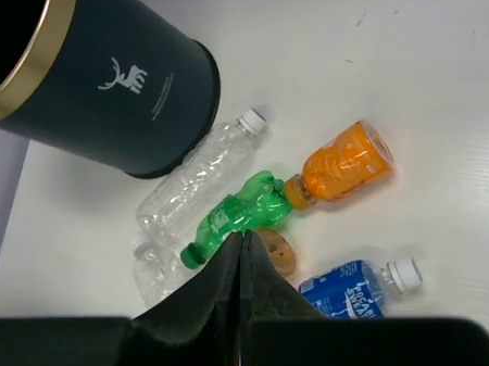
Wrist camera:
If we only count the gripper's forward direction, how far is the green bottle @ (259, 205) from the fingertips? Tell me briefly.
8.2 inches ahead.
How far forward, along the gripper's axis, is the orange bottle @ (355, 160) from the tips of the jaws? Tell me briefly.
Approx. 8.3 inches.
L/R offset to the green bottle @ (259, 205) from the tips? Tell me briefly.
Something like 0.2 inches right.
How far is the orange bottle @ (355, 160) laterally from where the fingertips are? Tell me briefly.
Roughly 4.0 inches right for the orange bottle @ (355, 160).
